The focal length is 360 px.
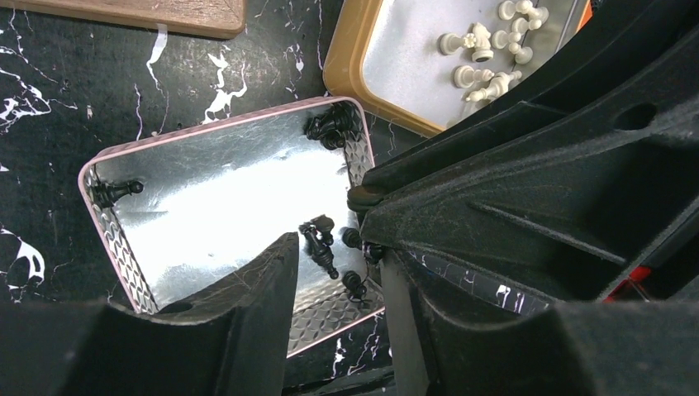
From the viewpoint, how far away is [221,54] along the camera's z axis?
239 mm

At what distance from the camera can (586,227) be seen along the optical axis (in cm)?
11.4

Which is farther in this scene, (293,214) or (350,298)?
(350,298)

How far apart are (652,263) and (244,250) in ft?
0.790

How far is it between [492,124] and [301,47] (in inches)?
7.25

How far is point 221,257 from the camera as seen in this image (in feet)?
0.878

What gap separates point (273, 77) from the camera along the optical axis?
25.8 centimetres

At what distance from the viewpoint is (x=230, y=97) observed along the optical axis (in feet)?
0.814

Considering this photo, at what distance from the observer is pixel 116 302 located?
0.246 meters

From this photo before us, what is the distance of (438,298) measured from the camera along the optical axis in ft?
0.271

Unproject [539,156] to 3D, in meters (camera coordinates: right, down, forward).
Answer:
(0.054, -0.012, 0.101)

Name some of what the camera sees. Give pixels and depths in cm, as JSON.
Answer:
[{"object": "gold-rimmed tin", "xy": [350, 61], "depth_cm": 23.3}]

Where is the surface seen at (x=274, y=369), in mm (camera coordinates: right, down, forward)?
(-20, 46, 94)

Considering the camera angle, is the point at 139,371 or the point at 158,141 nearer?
the point at 139,371

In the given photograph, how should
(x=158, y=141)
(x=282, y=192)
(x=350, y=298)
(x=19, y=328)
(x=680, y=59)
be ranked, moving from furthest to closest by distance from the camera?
(x=350, y=298) → (x=282, y=192) → (x=158, y=141) → (x=680, y=59) → (x=19, y=328)

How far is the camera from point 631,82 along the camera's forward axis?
3.74 inches

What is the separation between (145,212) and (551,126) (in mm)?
240

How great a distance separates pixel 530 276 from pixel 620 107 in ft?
0.193
